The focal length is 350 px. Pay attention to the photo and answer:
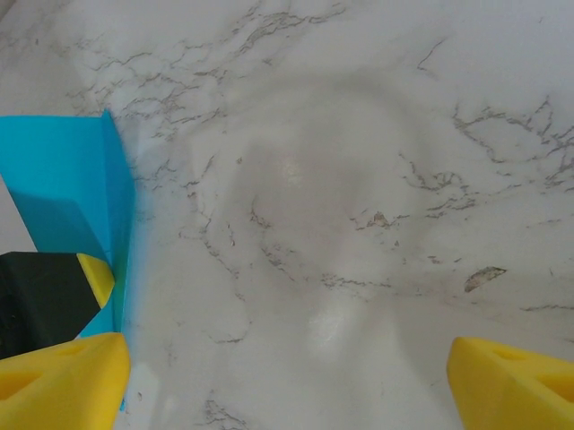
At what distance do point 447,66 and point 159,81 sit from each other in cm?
18.7

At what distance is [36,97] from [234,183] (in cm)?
29.6

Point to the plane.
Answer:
(67, 179)

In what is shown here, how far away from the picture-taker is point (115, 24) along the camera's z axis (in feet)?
0.932

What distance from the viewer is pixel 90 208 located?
0.827 ft

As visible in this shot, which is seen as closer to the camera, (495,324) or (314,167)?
(495,324)

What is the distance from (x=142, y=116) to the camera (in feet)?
0.810

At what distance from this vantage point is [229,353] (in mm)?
179

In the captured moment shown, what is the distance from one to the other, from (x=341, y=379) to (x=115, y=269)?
0.553 feet

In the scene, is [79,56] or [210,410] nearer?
[210,410]

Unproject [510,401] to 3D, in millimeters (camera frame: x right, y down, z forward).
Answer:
(44, 36, 69)

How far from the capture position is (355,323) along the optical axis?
14.5 cm

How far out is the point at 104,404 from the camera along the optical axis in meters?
0.083

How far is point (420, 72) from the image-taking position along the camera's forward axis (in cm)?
14.3

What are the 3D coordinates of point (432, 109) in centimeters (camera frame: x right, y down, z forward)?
(5.8, -4.3, 13.9)

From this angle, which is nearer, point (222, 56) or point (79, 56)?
point (222, 56)

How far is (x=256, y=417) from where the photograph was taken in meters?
0.166

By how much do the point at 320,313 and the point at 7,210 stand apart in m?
0.368
